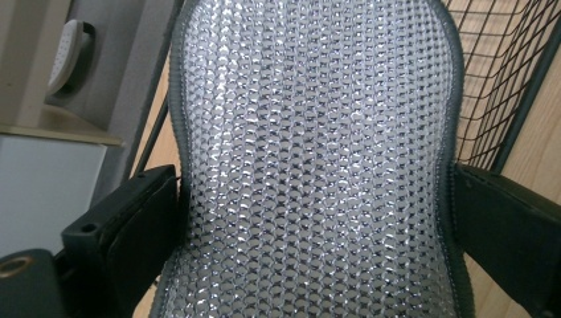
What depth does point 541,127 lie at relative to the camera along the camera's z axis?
16.3 cm

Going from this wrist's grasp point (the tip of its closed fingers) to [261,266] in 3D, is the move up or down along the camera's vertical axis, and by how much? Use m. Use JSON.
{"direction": "down", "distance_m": 0.021}

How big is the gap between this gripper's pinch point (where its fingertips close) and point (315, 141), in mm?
36

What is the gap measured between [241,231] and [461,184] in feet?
0.208

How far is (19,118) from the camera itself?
93.4cm

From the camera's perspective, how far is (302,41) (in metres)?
0.082

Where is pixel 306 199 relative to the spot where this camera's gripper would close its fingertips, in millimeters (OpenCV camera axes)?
(-3, 4, -35)

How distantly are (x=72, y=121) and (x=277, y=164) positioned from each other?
4.967ft

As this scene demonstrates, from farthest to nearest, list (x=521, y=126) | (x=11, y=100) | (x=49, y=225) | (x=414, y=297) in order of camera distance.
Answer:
1. (x=49, y=225)
2. (x=11, y=100)
3. (x=521, y=126)
4. (x=414, y=297)

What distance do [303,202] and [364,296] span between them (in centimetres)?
2.9

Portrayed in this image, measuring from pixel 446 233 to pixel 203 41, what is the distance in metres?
0.088

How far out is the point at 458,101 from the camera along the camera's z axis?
0.083m

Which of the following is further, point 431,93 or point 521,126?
point 521,126

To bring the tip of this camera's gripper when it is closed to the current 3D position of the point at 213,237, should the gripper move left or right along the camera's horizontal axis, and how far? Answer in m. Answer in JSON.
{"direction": "left", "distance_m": 0.028}

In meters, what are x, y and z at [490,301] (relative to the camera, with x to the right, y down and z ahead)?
(0.126, 0.085, 0.171)

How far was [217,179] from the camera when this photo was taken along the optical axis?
3.10 inches

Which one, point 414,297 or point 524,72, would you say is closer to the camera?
point 414,297

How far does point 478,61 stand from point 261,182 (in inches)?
7.08

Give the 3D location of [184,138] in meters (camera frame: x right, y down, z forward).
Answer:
(-0.027, -0.006, 0.081)

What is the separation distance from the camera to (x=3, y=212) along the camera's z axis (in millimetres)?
951

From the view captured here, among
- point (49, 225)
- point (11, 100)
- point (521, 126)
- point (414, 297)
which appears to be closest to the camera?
point (414, 297)

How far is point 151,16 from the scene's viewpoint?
3.956 ft

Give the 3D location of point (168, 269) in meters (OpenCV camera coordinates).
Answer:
(-0.031, 0.031, 0.080)

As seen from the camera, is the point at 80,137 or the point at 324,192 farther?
the point at 80,137

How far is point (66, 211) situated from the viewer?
3.636 feet

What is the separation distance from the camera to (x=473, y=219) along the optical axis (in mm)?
79
